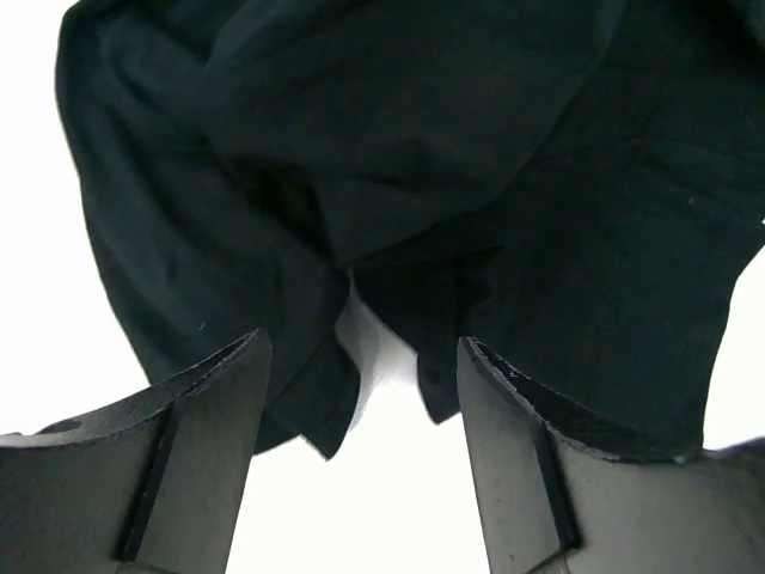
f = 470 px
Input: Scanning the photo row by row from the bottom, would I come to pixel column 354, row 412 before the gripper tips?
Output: yes
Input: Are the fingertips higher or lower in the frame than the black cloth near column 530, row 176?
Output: lower
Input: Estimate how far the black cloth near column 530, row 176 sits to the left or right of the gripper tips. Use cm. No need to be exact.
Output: right by 8
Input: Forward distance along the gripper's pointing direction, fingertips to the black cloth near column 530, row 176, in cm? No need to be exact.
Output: 12
